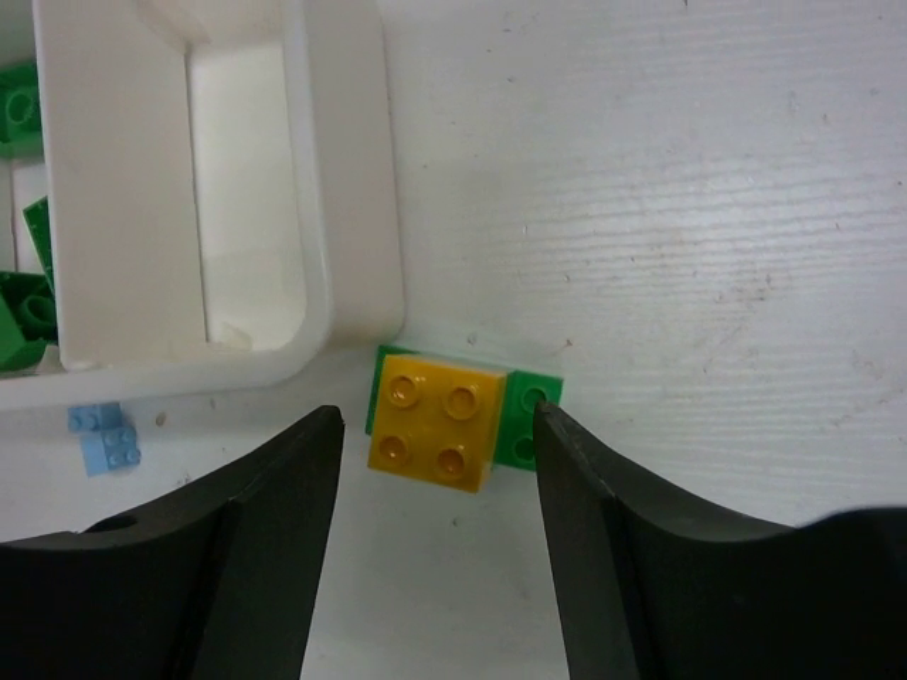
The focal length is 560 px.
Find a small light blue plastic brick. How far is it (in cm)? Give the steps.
Position in the image: (111, 449)
Edges: (106, 431), (114, 469)
Apparent span = sqrt((114 - 106)^2 + (469 - 431)^2) = 39 px
Real span ≈ 1.4 cm
Distance = focal length * real span / apparent span = 560 * 1.4 / 39 = 20.1 cm
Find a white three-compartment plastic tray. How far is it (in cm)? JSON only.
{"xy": [218, 156], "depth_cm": 21.1}
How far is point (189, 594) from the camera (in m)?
0.07
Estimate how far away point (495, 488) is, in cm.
19.2
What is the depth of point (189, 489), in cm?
9.1
